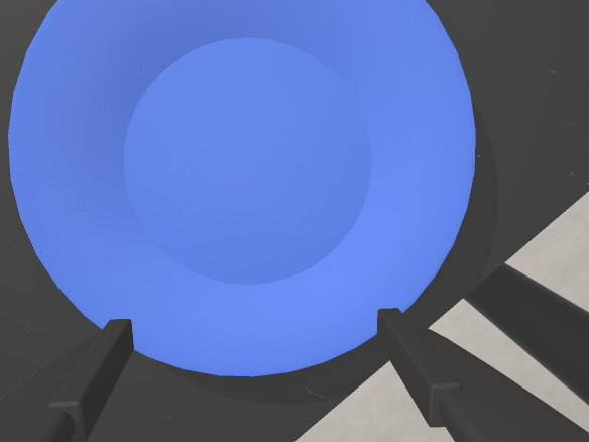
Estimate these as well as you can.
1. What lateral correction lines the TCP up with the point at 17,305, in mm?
136 mm to the left.
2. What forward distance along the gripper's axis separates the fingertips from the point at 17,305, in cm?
12.8 cm.
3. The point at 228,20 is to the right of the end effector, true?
No.
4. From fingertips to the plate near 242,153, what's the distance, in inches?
5.1 in.
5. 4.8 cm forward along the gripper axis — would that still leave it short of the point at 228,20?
Yes.
